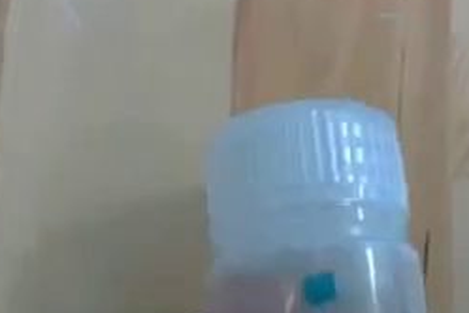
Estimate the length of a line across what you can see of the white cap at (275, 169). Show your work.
Real size ≈ 2.9 cm
Opposite edges: (208, 181), (397, 148)
Apparent size = √((397 − 208)² + (181 − 148)²) = 192 px
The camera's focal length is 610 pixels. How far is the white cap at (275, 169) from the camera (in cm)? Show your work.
Distance from the camera = focal length × real size ÷ apparent size = 610 × 2.9 ÷ 192 = 9.2 cm
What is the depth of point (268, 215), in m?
0.087
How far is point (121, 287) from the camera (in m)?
0.101
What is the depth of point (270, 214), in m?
0.087
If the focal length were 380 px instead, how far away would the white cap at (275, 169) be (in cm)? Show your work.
Distance from the camera = focal length × real size ÷ apparent size = 380 × 2.9 ÷ 192 = 5.7 cm
